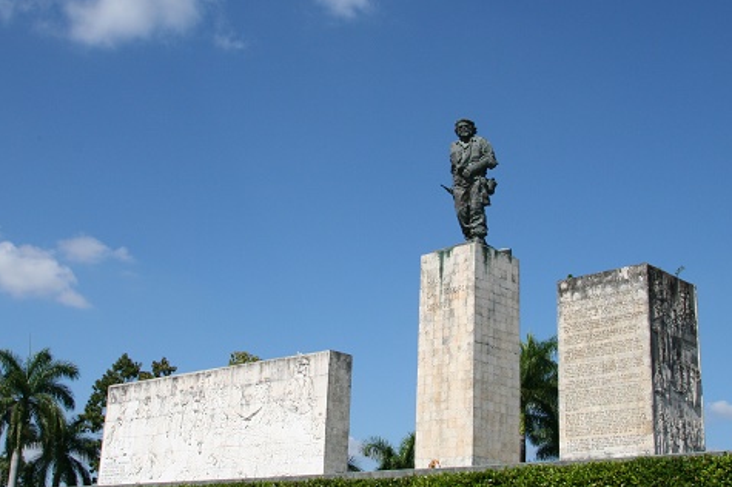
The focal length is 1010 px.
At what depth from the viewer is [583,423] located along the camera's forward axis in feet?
54.7

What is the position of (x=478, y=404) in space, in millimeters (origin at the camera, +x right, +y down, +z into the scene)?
(1747, 2499, 15750)

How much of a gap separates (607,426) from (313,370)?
20.3ft

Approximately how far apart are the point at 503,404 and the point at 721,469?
5824 millimetres

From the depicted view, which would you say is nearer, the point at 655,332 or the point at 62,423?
the point at 655,332

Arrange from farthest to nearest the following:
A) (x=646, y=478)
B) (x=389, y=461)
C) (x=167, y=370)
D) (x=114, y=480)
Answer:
1. (x=167, y=370)
2. (x=389, y=461)
3. (x=114, y=480)
4. (x=646, y=478)

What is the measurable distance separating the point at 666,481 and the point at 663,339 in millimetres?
5650

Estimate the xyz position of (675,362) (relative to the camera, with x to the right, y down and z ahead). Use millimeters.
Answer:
(5043, 1947, 16442)

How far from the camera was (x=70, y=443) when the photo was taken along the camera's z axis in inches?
1454

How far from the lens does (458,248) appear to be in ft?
54.7

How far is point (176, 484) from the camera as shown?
666 inches

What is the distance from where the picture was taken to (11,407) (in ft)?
110

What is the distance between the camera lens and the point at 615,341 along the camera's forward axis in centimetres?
1657

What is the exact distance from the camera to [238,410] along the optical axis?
21534 millimetres

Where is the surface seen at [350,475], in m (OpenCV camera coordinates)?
(-0.21, 3.28, 14.41)

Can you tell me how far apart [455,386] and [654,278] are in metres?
3.71

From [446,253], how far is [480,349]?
1776 mm

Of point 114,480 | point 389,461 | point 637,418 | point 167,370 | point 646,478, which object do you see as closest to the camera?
point 646,478

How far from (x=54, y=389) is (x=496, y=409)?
22308 mm

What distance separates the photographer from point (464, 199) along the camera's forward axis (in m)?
17.1

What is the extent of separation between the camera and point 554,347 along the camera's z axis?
30.1m

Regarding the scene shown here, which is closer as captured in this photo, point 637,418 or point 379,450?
point 637,418

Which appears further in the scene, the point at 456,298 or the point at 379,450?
the point at 379,450
